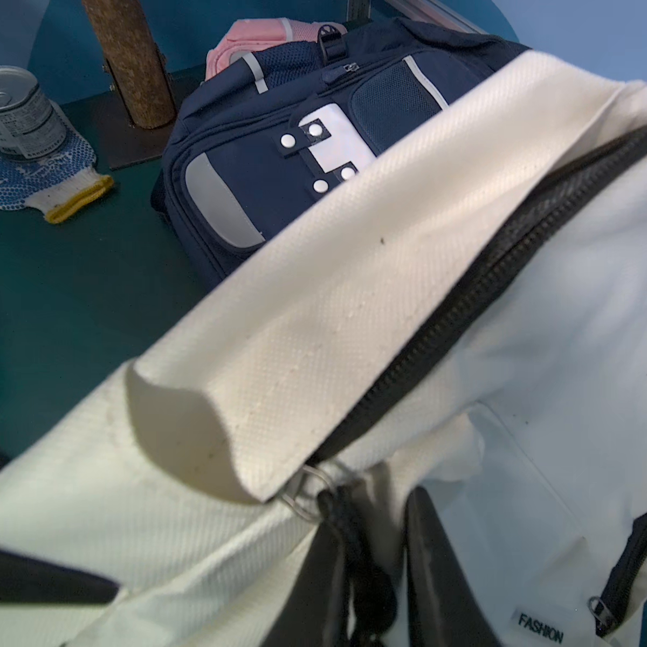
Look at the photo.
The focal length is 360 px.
1. Which direction along each gripper axis, and how far, to get the fingertips on the black zipper at (565, 192)? Report lengths in centimeters.
right: 4.4; up: 7.3; forward: 3.0
